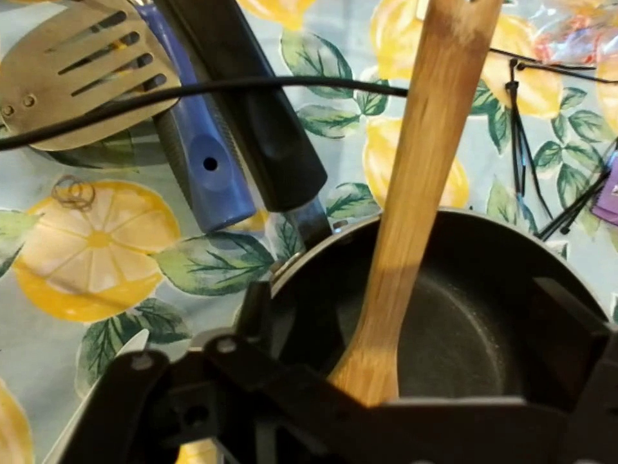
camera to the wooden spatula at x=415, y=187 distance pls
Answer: around 18.0cm
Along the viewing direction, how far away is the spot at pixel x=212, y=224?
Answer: around 23.9cm
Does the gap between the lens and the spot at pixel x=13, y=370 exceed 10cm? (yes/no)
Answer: yes
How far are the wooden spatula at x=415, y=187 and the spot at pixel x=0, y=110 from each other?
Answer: around 20.9cm
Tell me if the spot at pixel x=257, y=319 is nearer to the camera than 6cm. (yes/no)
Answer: no
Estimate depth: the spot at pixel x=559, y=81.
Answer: around 34.4cm
